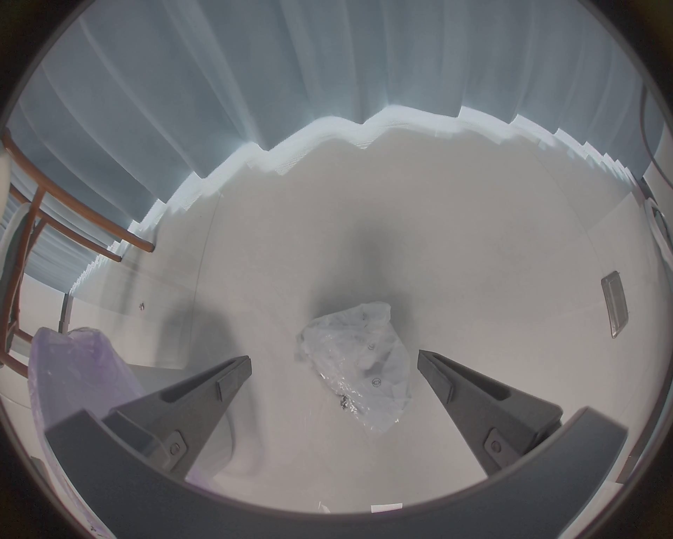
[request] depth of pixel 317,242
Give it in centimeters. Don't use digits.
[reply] twenty-seven centimetres
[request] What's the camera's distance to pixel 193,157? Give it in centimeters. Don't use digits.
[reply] thirty-two centimetres
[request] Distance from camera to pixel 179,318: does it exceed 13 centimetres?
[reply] yes
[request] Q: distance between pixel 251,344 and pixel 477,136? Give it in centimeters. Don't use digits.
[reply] sixty-three centimetres
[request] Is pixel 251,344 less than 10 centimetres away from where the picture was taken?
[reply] no
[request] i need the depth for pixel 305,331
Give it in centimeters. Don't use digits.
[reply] sixteen centimetres
